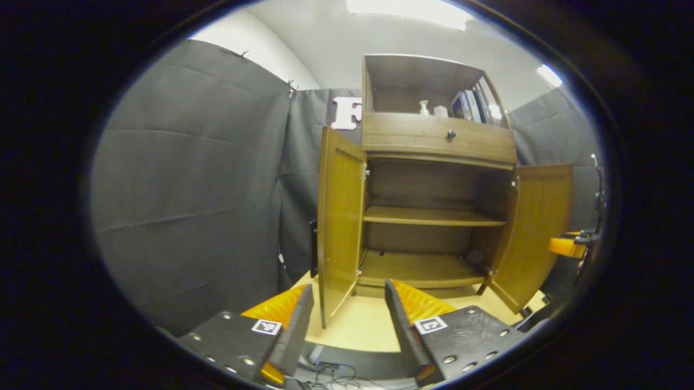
The z-distance from the camera to pixel [308, 111] is 119.2 cm.
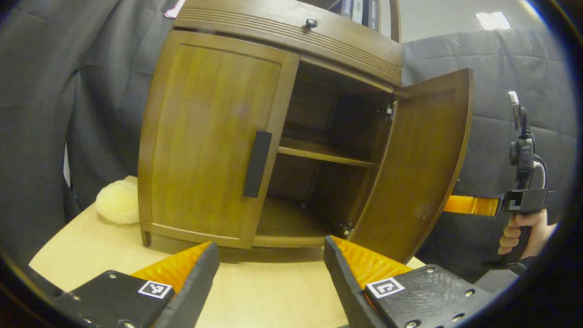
The z-distance from the camera to pixel [381, 37] is 43.3 cm.
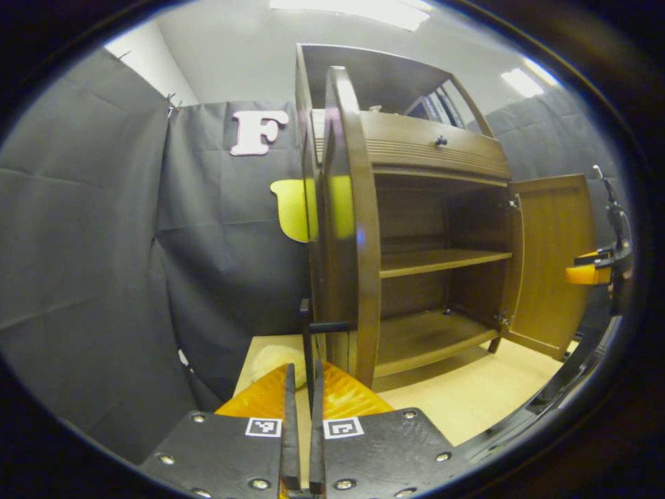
The z-distance from the camera to pixel [231, 268] is 88.5 cm.
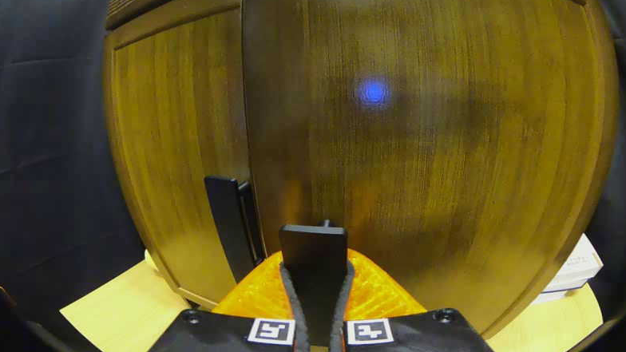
The z-distance from the camera to pixel [321, 30] is 12.6 cm.
